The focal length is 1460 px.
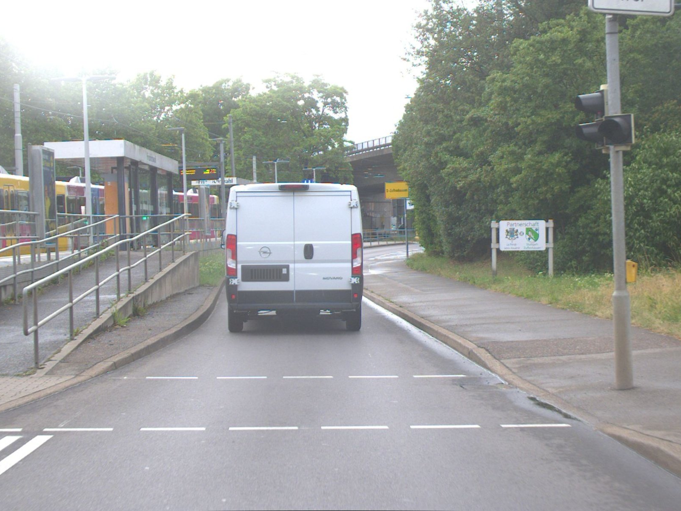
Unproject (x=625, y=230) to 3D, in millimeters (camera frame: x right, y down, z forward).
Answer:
(6019, -534, 30842)

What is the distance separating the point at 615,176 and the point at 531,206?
287 cm

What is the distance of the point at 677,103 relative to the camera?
30.9 meters

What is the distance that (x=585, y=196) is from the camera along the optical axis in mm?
32178

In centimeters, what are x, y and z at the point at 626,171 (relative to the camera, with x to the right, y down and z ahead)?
(597, -173, 3051)

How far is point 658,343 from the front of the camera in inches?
652

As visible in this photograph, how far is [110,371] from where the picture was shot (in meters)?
15.1

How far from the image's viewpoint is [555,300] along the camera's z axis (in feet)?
80.7

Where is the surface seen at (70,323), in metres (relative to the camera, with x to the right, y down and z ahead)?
(-3.57, 0.89, 19.20)

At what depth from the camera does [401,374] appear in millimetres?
15046

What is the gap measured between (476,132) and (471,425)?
91.8ft

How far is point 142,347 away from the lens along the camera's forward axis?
17104 mm

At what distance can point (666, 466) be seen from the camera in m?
9.12

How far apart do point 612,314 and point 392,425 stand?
33.4 ft

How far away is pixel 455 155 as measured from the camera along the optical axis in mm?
37672

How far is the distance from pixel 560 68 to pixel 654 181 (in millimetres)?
5120

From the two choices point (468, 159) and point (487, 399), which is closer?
point (487, 399)

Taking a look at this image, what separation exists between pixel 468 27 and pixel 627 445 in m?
38.9

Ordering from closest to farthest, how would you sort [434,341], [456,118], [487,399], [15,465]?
[15,465], [487,399], [434,341], [456,118]

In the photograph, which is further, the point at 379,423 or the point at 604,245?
the point at 604,245

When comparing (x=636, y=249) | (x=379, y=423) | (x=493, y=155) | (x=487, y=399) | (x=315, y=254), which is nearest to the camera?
(x=379, y=423)

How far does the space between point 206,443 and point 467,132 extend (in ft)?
95.3

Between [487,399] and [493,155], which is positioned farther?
[493,155]
